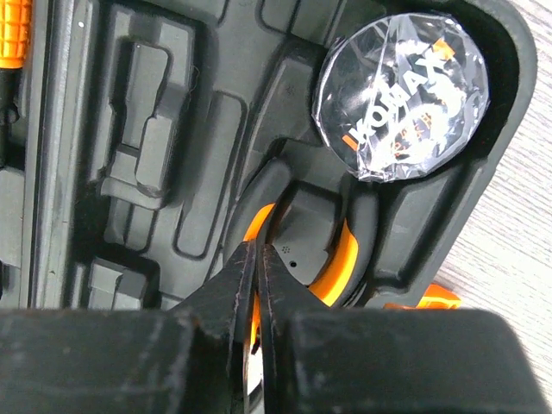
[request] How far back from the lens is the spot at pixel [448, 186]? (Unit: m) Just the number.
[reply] 0.132
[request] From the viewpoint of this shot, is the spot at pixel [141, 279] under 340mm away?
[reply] Yes.
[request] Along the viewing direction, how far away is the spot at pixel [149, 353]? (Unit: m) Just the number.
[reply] 0.032
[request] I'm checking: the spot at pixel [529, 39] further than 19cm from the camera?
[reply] No.
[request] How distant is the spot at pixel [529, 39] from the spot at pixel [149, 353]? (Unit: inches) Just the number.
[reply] 5.0
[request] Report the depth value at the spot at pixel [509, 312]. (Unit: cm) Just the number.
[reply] 18.7
